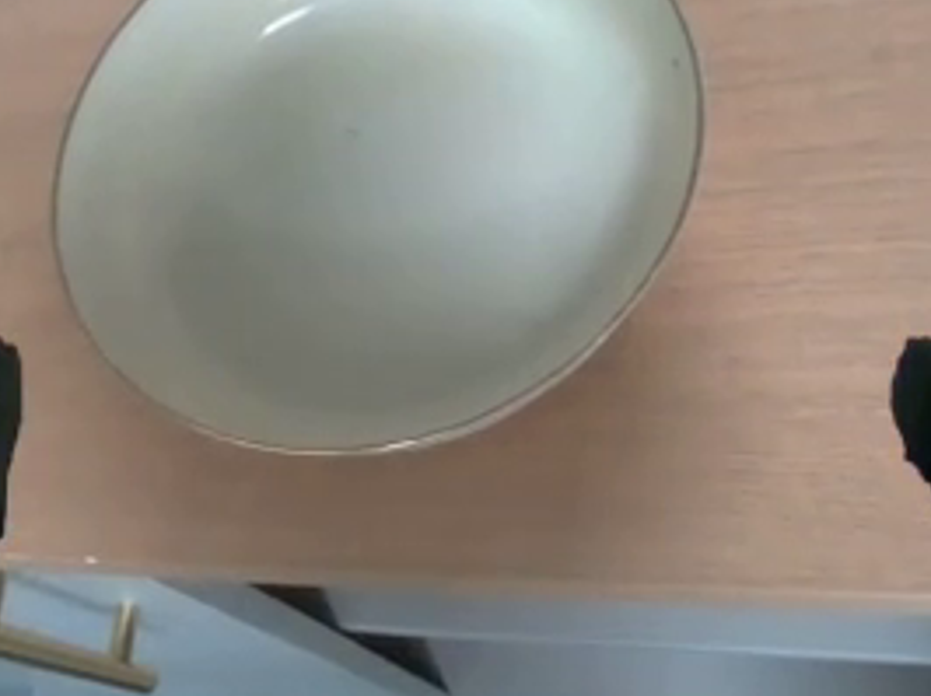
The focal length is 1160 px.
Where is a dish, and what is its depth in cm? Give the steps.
Pixel: (383, 155)
Opposite edges: (57, 162), (698, 162)
Apparent span = 698 - 57 = 641 px
Actual span ≈ 14.2 cm
Distance = focal length · actual span / apparent span = 1160 · 14.2 / 641 = 25.7 cm
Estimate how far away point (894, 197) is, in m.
0.23
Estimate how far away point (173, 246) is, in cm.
26.8
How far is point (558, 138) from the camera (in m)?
0.25
